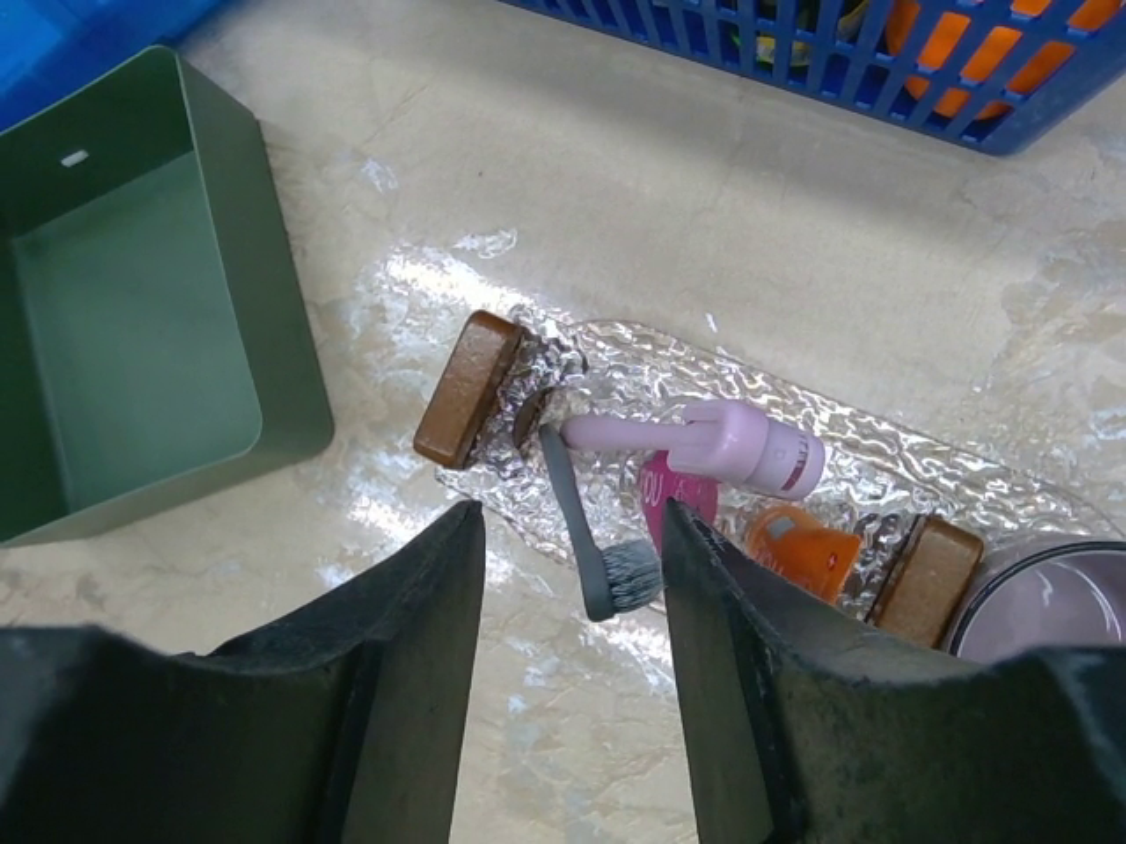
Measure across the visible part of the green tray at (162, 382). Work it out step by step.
True size ~ 20.6 cm
Opposite edges: (71, 97), (172, 505)
Size in pixels = sqrt((172 - 71)**2 + (505 - 97)**2) = 420 px
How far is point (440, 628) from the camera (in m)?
0.102
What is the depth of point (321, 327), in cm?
36.6
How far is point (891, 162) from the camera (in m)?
0.303
